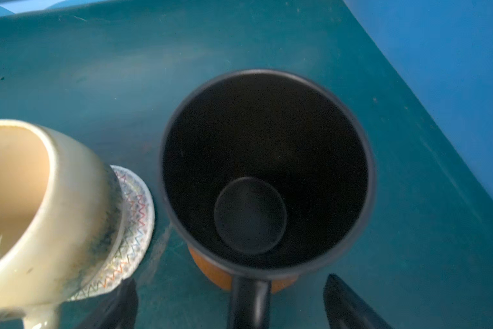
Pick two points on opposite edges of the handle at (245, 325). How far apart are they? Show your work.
Physical size ~ 1.5 cm
Opposite edges: (228, 324), (268, 327)
Size in the image = sqrt((268 - 228)**2 + (327 - 324)**2) = 40 px
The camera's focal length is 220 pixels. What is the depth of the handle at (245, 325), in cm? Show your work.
Depth = focal length * physical size / size in the image = 220 * 1.5 / 40 = 8.2 cm
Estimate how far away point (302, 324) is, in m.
0.155
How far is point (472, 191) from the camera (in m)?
0.191
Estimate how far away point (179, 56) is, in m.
0.283
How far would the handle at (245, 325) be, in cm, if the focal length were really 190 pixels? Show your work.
Depth = focal length * physical size / size in the image = 190 * 1.5 / 40 = 7.1 cm
